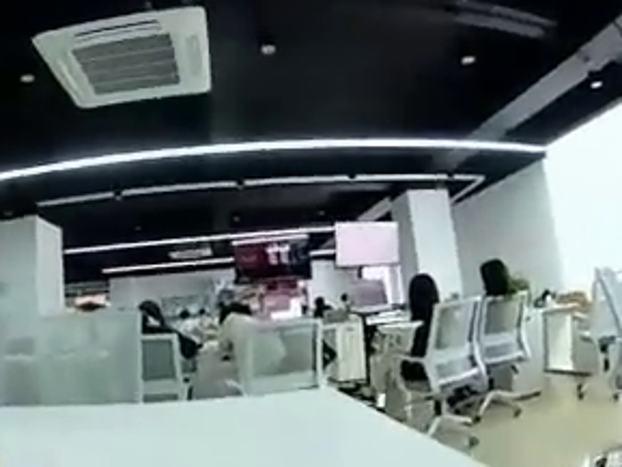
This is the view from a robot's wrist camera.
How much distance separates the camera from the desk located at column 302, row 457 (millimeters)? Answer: Roughly 541mm
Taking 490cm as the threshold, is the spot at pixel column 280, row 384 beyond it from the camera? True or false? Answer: False
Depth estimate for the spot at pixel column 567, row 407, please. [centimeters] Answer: Roughly 320.4cm
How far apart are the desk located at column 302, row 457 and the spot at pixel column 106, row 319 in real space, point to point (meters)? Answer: Roughly 0.795m
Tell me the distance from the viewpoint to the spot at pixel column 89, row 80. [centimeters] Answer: Roughly 248.4cm
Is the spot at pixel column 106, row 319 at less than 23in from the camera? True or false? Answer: False
